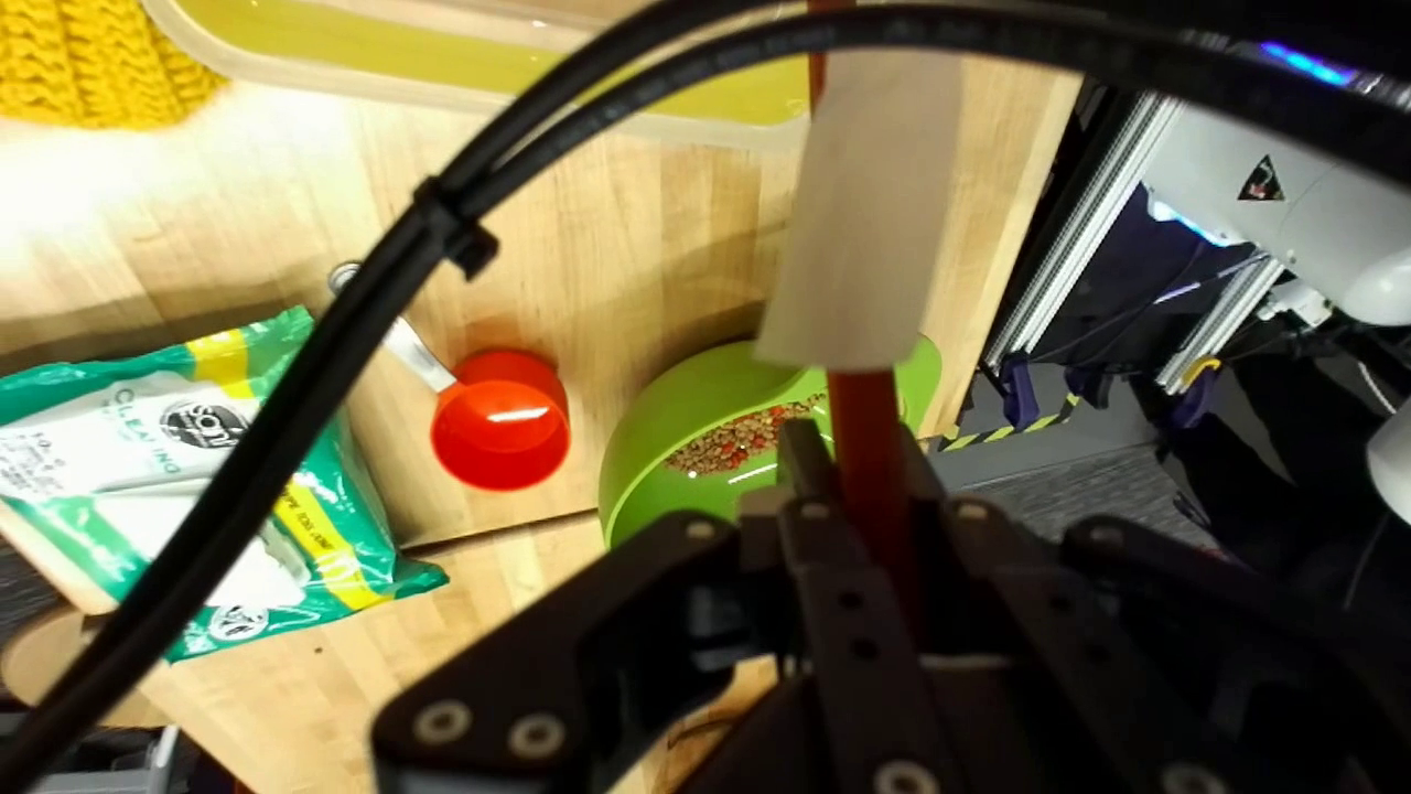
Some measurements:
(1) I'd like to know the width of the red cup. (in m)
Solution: 0.072
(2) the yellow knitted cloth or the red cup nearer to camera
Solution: yellow knitted cloth
